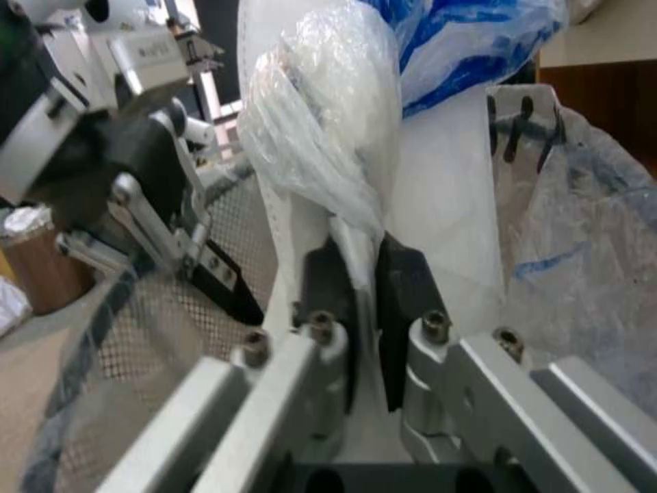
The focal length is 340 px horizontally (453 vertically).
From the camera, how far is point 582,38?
701mm

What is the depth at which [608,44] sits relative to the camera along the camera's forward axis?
660 millimetres

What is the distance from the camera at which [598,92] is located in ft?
2.778
